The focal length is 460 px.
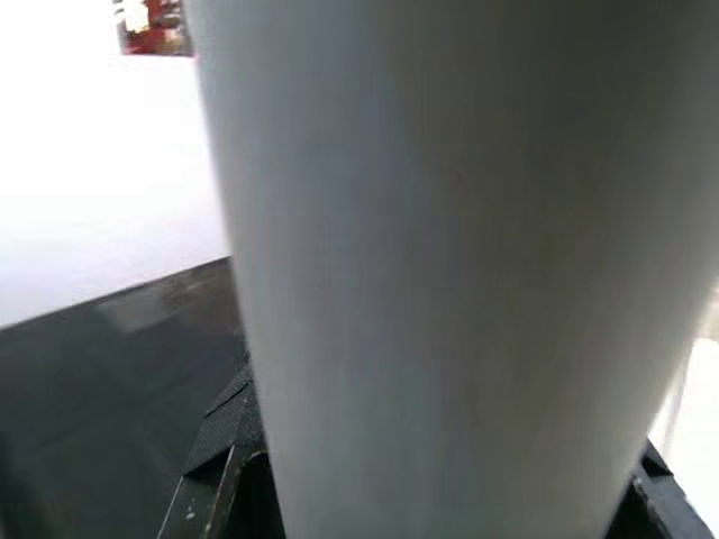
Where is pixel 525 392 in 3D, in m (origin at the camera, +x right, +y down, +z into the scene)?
(0.018, 0.014, 0.050)

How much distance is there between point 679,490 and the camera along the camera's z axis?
6.5cm

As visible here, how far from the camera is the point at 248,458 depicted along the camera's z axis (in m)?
0.064

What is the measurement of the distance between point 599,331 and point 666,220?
0.044 feet

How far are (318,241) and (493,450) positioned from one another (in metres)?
0.032

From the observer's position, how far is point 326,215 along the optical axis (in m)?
0.049

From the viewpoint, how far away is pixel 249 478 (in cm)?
6.4

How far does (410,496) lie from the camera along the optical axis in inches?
2.36

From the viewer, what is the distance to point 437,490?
0.192ft

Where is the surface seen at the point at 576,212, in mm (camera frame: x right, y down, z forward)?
(21, -5, 44)

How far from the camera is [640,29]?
0.038 meters

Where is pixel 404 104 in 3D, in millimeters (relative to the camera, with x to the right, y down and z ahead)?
(4, -15, 43)

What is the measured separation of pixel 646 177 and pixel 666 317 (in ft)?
0.055

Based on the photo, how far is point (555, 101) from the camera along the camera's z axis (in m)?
0.040

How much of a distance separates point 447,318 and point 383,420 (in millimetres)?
17

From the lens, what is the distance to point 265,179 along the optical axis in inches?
2.04
